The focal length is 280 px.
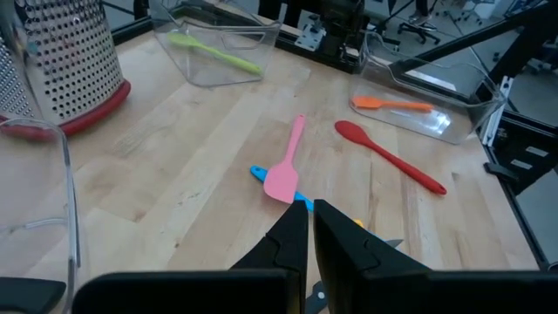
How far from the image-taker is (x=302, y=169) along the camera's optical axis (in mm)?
384

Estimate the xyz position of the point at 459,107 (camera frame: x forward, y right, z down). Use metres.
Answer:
(0.593, 0.378, -0.112)

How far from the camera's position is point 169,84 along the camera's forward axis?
45.7cm

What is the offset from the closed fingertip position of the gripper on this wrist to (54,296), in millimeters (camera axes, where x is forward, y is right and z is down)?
(93, -174, 80)

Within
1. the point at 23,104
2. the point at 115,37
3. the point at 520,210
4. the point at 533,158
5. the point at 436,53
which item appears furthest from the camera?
the point at 533,158

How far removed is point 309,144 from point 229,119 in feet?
0.417

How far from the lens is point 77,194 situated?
27.8 centimetres

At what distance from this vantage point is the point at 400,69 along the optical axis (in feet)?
2.018

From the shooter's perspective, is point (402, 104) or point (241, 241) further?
point (402, 104)

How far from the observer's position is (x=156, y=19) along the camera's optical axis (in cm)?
54.2

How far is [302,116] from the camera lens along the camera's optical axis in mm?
477

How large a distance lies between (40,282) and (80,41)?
0.239 meters

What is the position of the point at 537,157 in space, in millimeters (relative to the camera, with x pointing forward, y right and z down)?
(651, 597, -8)

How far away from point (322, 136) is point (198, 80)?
0.734 feet

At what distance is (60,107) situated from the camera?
11.89 inches

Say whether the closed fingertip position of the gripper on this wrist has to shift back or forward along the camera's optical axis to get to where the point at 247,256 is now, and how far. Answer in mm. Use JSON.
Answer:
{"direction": "back", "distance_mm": 45}

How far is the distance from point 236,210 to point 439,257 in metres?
0.242

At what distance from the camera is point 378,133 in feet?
1.641

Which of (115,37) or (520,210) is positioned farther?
(115,37)

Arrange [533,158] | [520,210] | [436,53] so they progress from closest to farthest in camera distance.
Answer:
[520,210], [436,53], [533,158]

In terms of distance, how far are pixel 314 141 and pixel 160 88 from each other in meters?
0.255

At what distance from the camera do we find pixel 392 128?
0.522 metres

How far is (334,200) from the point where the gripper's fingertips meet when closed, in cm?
25.5

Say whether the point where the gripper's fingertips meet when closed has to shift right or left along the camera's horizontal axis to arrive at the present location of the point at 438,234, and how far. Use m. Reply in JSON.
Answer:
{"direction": "right", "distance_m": 0.189}

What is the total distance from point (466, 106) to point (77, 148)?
671 millimetres

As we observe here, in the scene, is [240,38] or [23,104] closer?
[23,104]

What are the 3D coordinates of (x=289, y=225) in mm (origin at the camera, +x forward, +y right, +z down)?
(82, 2, 19)
